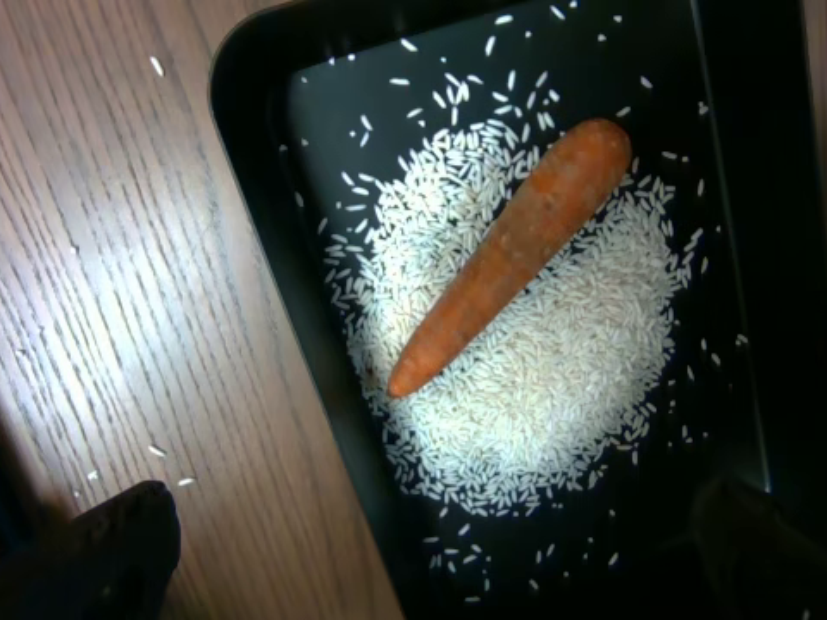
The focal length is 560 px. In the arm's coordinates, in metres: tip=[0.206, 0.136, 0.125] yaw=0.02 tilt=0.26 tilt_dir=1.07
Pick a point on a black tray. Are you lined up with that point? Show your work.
Black tray: pixel (717, 50)
Going straight down, the gripper lands at: (386, 318)
Offset right in the picture: about 0.124 m
Offset up in the picture: about 0.104 m
Picture right, in the arm's axes = (cos(yaw), sin(yaw)) = (cos(0.02), sin(0.02)) = (1.000, 0.020)
Picture up, in the arm's axes = (-sin(yaw), cos(yaw)) = (-0.020, 1.000)
Move = offset right * picture right + offset up * picture up = 0.124 * (1.000, 0.020) + 0.104 * (-0.020, 1.000) = (0.122, 0.106) m
Target = tip + move = (0.206, 0.136) + (0.122, 0.106) = (0.328, 0.242) m
Length of the move = sqrt(0.122^2 + 0.106^2) = 0.162 m
Lined up (within 0.02 m)? 0.162 >= 0.02, so no
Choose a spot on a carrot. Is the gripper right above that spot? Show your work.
Carrot: pixel (569, 186)
Going straight down, the gripper lands at: (386, 318)
Offset right in the picture: about 0.062 m
Offset up in the picture: about 0.053 m
Picture right, in the arm's axes = (cos(yaw), sin(yaw)) = (cos(0.02), sin(0.02)) = (1.000, 0.020)
Picture up, in the arm's axes = (-sin(yaw), cos(yaw)) = (-0.020, 1.000)
Move = offset right * picture right + offset up * picture up = 0.062 * (1.000, 0.020) + 0.053 * (-0.020, 1.000) = (0.061, 0.054) m
Target = tip + move = (0.206, 0.136) + (0.061, 0.054) = (0.267, 0.190) m
Length of the move = sqrt(0.061^2 + 0.054^2) = 0.081 m
Lined up (within 0.02 m)? 0.081 >= 0.02, so no
